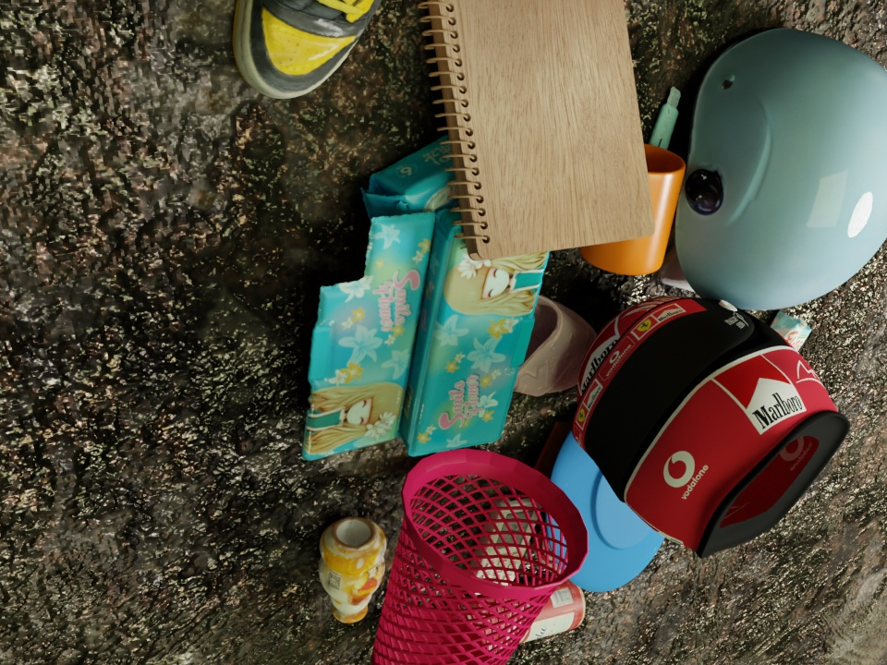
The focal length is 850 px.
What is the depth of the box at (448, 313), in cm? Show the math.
Edges: (420, 212), (420, 456)
Real span across the line of sight: about 19.2 cm
Span in the image = 456 - 212 = 244 px
Distance from the camera = focal length * real span / span in the image = 850 * 19.2 / 244 = 66.9 cm
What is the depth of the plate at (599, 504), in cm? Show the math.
Edges: (555, 459), (648, 564)
Real span across the line of sight: about 15.6 cm
Span in the image = sqrt((648 - 555)^2 + (564 - 459)^2) = 140 px
Distance from the camera = focal length * real span / span in the image = 850 * 15.6 / 140 = 94.7 cm
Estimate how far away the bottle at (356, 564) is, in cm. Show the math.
Edges: (354, 517), (349, 623)
Real span across the line of sight: about 10.3 cm
Span in the image = sqrt((354 - 349)^2 + (623 - 517)^2) = 106 px
Distance from the camera = focal length * real span / span in the image = 850 * 10.3 / 106 = 82.6 cm
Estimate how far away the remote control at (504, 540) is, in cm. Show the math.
Edges: (508, 495), (508, 586)
Real span across the line of sight: about 10.2 cm
Span in the image = 586 - 495 = 91 px
Distance from the camera = focal length * real span / span in the image = 850 * 10.2 / 91 = 95.3 cm
